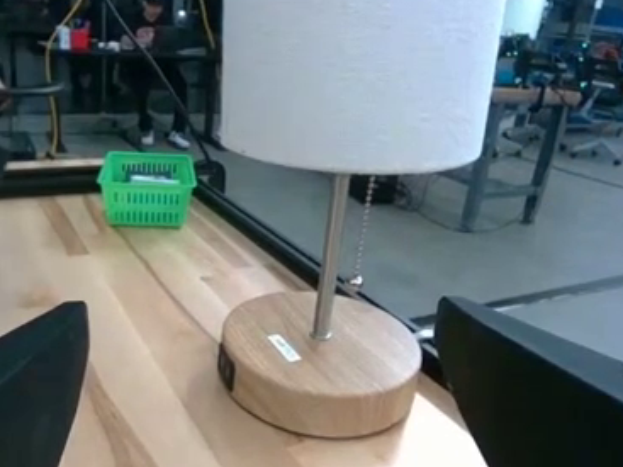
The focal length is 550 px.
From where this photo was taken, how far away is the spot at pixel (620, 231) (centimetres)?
382.1cm.
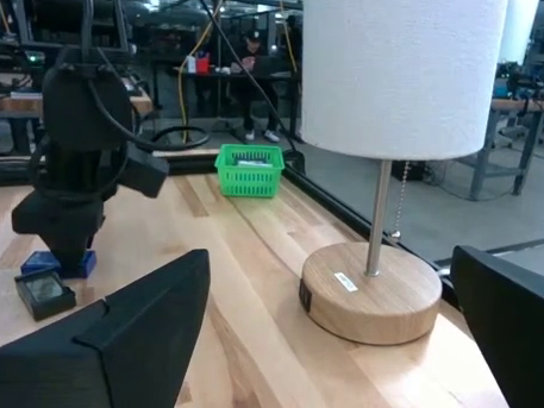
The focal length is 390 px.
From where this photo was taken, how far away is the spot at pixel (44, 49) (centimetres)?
31.5cm.
